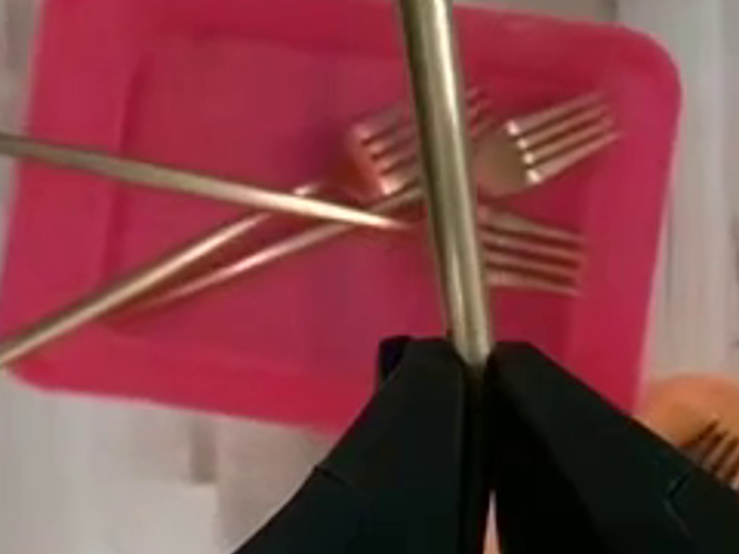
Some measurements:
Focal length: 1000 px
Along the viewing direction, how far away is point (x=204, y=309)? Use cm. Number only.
35.1
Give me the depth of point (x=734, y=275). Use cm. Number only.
34.6
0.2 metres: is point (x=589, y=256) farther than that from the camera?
Yes.
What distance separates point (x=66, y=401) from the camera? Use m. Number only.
0.355
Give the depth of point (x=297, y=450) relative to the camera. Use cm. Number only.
35.3
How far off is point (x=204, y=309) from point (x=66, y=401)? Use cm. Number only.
5.9
